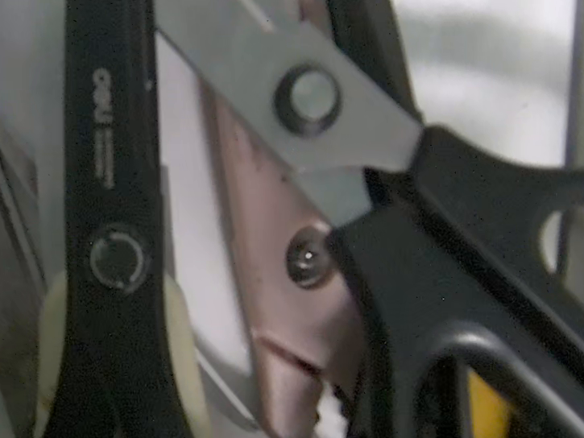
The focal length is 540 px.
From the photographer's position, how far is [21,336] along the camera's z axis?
0.095 metres

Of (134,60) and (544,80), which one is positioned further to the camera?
(544,80)

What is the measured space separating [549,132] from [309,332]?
0.061 meters

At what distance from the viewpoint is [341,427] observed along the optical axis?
0.363 feet

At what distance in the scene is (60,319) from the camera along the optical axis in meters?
0.079

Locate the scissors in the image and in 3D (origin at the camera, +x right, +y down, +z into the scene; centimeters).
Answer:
(113, 188), at (-2.7, -0.5, 8.1)

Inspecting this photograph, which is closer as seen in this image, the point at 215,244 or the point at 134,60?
the point at 134,60

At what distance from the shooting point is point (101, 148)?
0.081 metres

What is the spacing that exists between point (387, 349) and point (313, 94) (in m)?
0.036

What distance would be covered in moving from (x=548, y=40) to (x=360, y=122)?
0.187ft

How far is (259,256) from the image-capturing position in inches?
4.14

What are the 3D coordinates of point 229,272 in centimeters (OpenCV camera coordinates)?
(-1.3, 1.0, 11.1)

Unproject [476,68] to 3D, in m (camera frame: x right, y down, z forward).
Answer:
(0.032, -0.026, 0.123)

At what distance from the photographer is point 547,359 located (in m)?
0.090

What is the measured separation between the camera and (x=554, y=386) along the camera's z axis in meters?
0.089

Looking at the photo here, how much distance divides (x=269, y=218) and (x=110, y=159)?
34 mm

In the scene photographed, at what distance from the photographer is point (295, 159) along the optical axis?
8.6 cm

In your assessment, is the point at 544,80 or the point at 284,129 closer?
the point at 284,129
